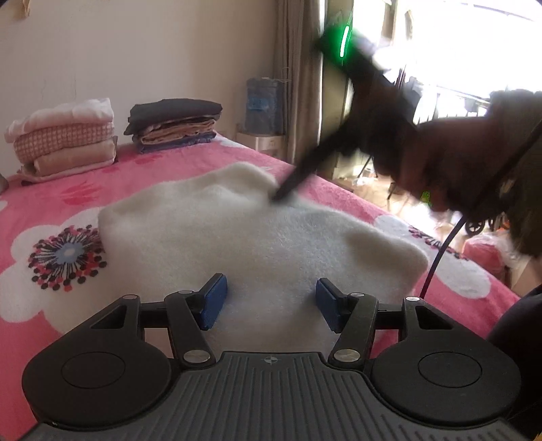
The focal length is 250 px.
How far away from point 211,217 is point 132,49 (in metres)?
1.498

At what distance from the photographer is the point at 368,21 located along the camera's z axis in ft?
4.635

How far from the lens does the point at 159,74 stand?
1227 mm

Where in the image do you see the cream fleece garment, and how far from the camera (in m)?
(257, 238), 0.187 m

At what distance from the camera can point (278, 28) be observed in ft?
4.647

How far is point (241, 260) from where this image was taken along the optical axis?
0.557 ft

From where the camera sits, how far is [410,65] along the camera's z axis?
5.926 ft

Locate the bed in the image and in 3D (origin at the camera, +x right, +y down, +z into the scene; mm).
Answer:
(141, 176), at (-263, -92, 460)

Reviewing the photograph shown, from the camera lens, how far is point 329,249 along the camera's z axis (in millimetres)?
176

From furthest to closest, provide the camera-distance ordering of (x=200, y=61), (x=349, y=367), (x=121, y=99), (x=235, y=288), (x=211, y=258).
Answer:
(x=200, y=61) → (x=121, y=99) → (x=211, y=258) → (x=235, y=288) → (x=349, y=367)

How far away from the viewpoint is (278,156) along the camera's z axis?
67.16 inches

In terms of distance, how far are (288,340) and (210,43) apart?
5.673ft

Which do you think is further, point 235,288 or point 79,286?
point 79,286

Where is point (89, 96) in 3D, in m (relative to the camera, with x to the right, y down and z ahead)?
(-1.038, -0.716, 1.034)

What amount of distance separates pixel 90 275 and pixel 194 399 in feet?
0.805

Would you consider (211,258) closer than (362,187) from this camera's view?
Yes

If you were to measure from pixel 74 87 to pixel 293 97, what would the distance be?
4.486 ft

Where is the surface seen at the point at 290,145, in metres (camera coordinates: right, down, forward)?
(0.125, -0.510, 1.635)

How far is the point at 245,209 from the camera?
234 mm
